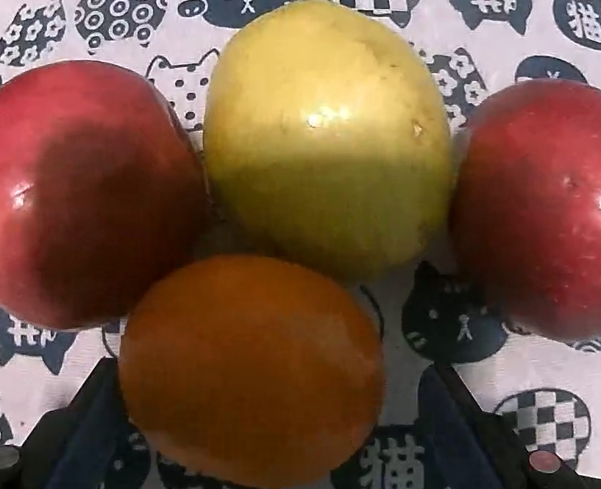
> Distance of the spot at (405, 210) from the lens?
Close to 104 mm.
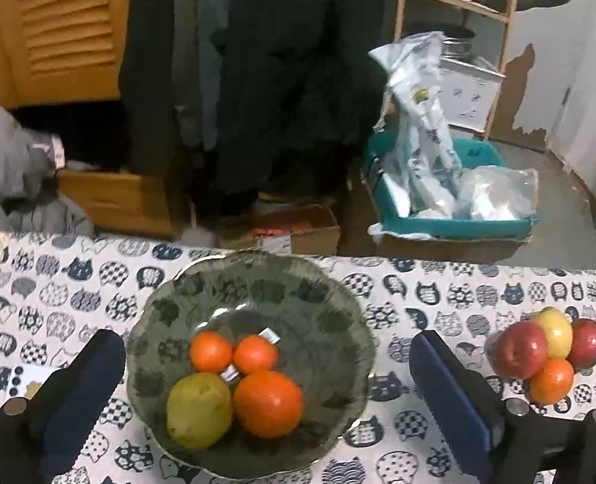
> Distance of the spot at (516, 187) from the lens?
Close to 601 mm.
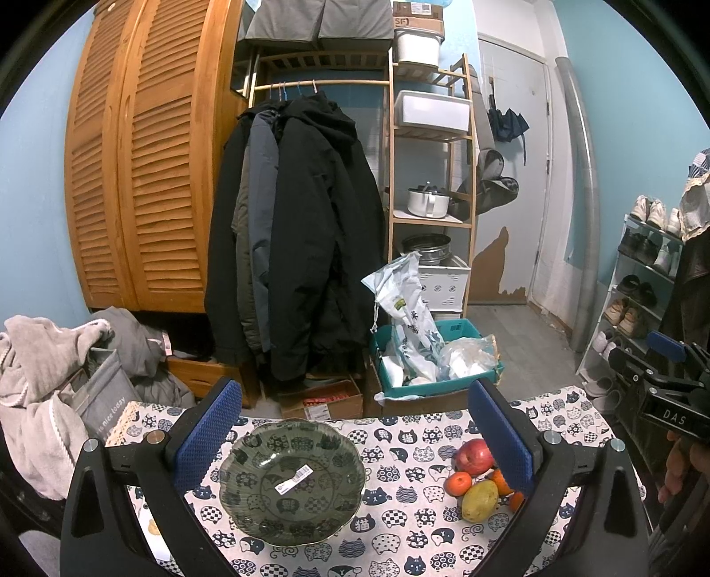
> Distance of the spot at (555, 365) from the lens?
Close to 1191 mm.
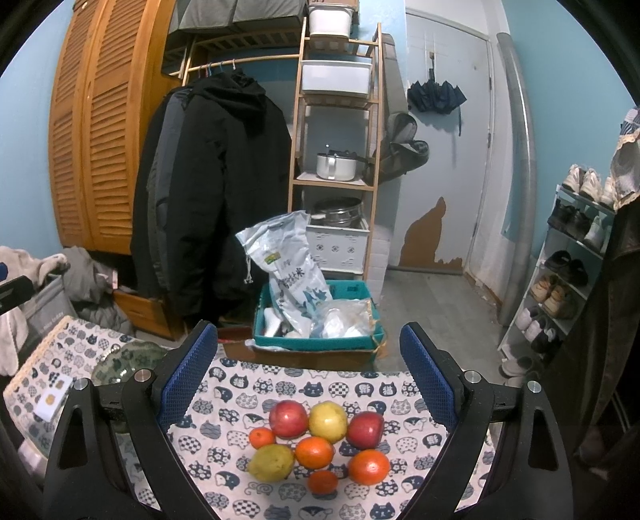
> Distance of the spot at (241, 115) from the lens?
Close to 676 mm.
